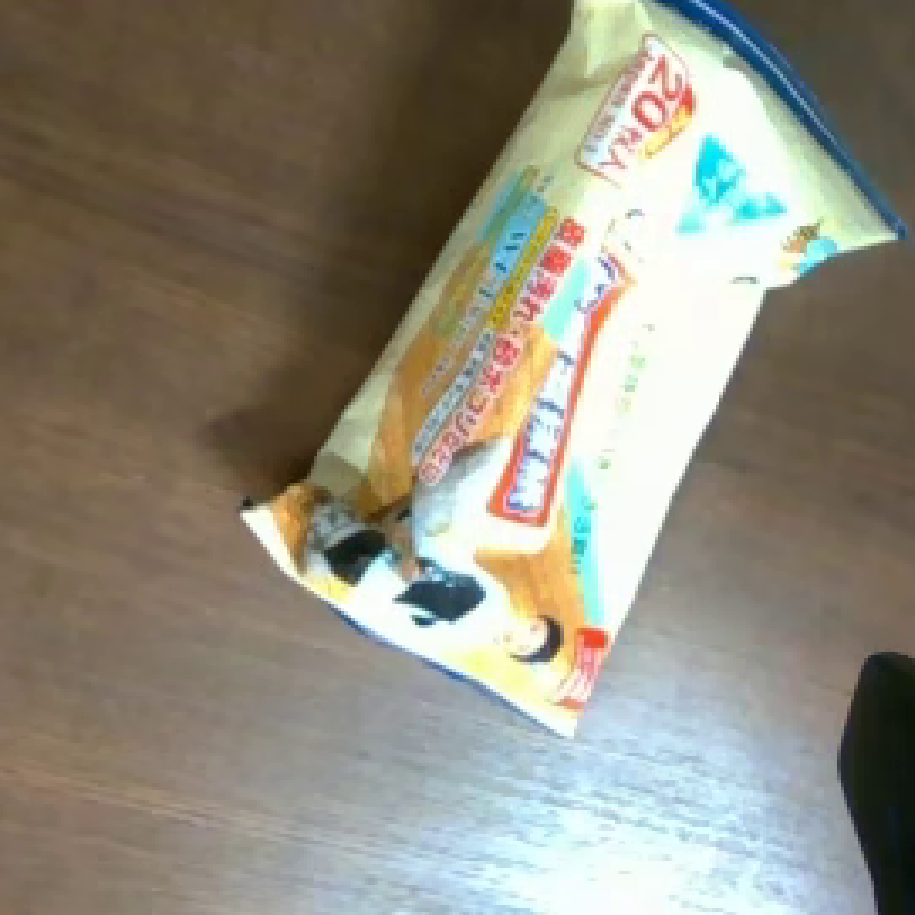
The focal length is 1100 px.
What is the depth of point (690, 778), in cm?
38.7
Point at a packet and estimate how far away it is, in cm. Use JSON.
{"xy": [474, 508], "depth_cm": 29.5}
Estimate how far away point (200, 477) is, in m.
0.340
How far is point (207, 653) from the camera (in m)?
0.350
